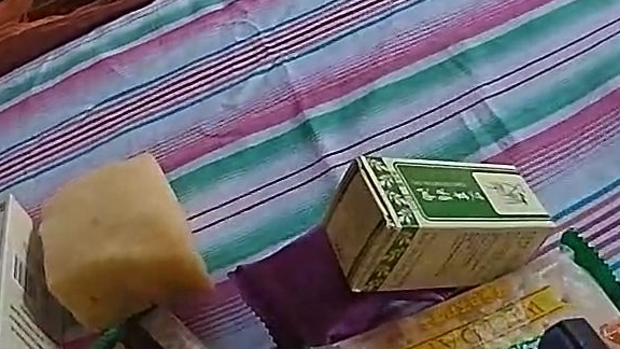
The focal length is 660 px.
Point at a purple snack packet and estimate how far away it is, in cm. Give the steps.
Location: (299, 295)
Edge pixels: (322, 229), (363, 331)
Size in pixels = √((363 − 322)² + (331 − 229)²) = 110 px
Real size ≈ 3.7 cm
Depth = focal length × real size / size in pixels = 660 × 3.7 / 110 = 22.2 cm
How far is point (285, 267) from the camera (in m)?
0.224
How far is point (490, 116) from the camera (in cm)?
27.9
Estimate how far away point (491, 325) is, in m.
0.192
